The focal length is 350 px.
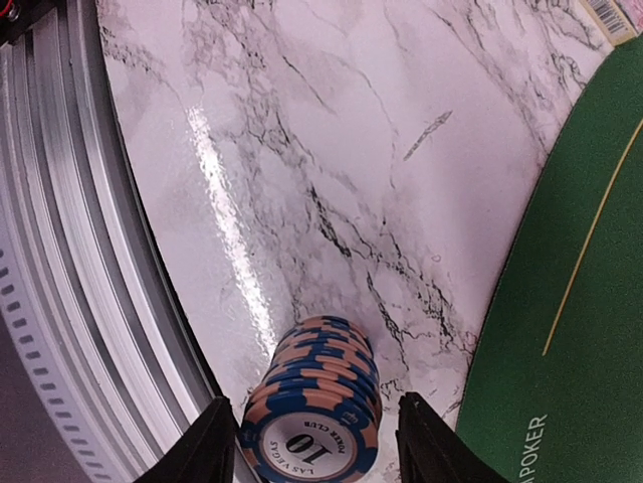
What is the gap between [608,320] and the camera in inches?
5.03

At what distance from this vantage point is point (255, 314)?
0.141 metres

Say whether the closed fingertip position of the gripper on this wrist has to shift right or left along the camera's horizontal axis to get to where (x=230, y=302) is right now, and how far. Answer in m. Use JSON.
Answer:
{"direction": "left", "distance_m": 0.036}

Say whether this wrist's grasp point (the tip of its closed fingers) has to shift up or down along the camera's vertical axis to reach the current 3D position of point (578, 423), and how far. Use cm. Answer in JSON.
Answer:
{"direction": "down", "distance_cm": 5.2}

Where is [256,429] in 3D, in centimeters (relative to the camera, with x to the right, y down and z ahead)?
(-1.6, 5.2, 8.5)

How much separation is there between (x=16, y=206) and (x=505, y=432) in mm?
290

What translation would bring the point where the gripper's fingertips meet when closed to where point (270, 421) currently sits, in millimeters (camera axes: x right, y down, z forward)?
(-13, -3, -10)

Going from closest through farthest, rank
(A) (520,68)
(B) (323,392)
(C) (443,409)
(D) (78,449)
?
(B) (323,392) → (A) (520,68) → (C) (443,409) → (D) (78,449)

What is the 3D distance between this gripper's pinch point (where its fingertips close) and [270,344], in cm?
5.3

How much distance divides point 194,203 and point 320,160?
0.054 meters

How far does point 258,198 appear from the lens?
0.440 ft

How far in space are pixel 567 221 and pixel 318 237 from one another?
110 mm

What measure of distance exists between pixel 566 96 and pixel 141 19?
199 millimetres

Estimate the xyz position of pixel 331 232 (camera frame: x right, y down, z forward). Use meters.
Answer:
(0.007, -0.002, 0.134)

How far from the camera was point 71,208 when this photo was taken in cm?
14.3

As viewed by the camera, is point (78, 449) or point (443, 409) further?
point (78, 449)

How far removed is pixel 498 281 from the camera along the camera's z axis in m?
0.131

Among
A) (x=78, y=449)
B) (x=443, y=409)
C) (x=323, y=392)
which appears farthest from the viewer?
(x=78, y=449)

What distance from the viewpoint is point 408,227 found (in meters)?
0.131

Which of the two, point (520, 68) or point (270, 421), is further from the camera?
point (520, 68)

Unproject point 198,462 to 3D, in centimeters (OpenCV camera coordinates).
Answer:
(-2.5, 4.9, 6.2)

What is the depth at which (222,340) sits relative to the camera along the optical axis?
143 millimetres

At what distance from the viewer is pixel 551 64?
116 millimetres

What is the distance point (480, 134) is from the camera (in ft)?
0.407

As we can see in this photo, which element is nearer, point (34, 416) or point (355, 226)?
point (355, 226)

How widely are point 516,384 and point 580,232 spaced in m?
0.077

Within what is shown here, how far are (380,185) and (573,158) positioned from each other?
0.298 feet
